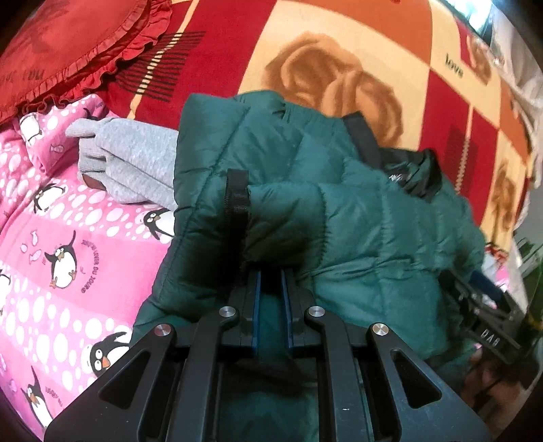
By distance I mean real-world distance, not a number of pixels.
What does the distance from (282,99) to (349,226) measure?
0.148 metres

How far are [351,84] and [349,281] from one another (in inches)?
9.76

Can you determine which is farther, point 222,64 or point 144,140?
point 222,64

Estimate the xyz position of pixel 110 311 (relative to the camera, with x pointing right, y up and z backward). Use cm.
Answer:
(-11.5, -6.4, -10.9)

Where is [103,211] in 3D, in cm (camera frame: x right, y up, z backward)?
(-17.5, 1.3, -17.1)

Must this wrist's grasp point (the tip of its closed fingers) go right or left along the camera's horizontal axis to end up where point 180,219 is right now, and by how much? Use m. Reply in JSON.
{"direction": "left", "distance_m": 0.053}

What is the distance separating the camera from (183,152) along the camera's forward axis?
13.5 cm

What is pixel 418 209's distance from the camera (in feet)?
0.452

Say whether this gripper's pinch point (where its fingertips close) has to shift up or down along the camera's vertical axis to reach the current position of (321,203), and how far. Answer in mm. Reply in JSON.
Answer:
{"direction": "up", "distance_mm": 46}

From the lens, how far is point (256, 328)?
0.074 m

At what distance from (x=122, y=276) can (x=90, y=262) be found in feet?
0.128

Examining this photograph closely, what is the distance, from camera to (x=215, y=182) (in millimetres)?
125

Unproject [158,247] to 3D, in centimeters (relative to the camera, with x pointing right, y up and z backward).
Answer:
(-9.4, -2.1, -16.1)

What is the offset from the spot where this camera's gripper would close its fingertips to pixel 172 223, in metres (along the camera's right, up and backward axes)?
(-0.091, 0.035, -0.054)

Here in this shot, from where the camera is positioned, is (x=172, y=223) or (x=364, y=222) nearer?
(x=364, y=222)

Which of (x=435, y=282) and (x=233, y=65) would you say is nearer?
(x=435, y=282)

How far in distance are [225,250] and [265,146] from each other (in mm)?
79

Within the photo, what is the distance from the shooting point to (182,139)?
0.142m

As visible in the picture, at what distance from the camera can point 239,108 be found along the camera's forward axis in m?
0.150

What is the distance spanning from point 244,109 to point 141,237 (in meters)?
0.142

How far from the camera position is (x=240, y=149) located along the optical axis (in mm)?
136

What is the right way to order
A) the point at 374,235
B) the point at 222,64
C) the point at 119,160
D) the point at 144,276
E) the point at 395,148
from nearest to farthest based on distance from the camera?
1. the point at 374,235
2. the point at 144,276
3. the point at 119,160
4. the point at 222,64
5. the point at 395,148

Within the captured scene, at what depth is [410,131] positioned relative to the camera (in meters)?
0.238

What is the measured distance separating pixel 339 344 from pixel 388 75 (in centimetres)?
33.0

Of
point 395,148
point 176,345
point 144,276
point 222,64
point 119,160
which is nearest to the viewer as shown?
point 176,345

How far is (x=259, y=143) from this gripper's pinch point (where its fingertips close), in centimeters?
9.3

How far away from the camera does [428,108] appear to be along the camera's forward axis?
8.84 inches
